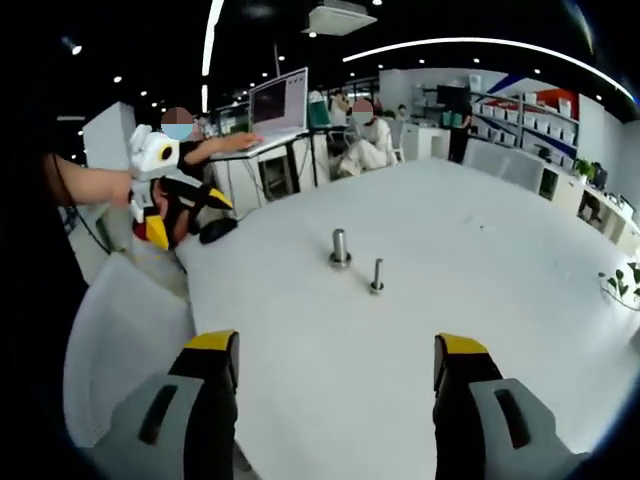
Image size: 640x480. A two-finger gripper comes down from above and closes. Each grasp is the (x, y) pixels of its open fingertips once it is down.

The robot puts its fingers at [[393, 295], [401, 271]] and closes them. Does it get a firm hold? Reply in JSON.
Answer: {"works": false, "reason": "misses"}

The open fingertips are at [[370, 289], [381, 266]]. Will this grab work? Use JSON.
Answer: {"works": true}

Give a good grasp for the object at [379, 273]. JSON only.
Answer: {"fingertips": [[361, 273], [395, 282]]}

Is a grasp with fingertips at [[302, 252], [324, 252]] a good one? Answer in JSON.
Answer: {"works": false, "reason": "misses"}

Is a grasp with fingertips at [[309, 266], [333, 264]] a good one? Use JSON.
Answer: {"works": false, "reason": "misses"}

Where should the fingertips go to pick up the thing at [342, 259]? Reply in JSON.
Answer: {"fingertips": [[328, 247], [351, 247]]}

